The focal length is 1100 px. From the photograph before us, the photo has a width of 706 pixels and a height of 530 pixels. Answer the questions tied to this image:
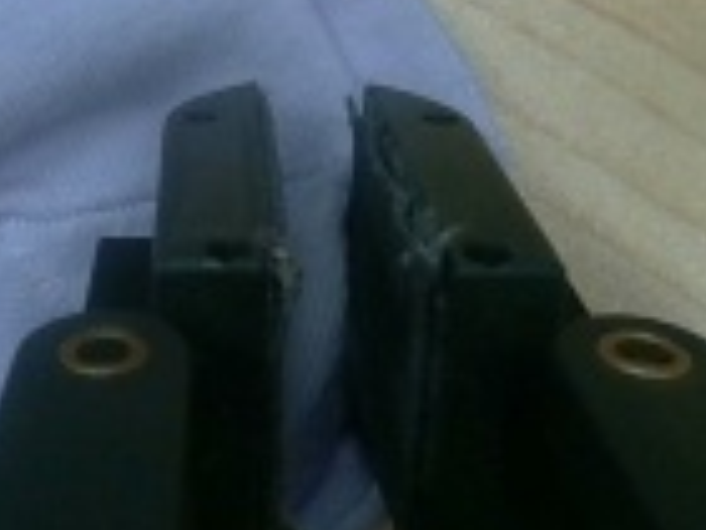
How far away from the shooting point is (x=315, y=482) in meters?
0.09

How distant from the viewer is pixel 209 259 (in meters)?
0.07

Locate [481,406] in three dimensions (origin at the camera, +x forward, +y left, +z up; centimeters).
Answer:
(7.8, -0.8, -0.9)

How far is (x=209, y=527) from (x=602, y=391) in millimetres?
28

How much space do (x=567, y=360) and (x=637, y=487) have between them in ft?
0.04

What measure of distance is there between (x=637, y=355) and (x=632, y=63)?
55mm

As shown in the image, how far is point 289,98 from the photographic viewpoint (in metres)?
0.10

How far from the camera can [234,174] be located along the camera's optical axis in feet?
0.27

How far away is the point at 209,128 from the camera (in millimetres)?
89

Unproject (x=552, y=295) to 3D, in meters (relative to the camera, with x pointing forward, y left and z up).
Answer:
(0.076, -0.013, -0.002)

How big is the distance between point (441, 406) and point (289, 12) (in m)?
0.04

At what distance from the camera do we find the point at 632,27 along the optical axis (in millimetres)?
123

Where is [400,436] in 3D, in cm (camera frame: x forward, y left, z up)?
(8.1, -0.3, -1.2)

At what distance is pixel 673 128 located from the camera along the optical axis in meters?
0.12

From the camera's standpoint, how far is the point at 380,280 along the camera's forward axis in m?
0.09

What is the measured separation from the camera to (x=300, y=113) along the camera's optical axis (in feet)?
0.33

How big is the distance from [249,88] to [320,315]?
0.81 inches
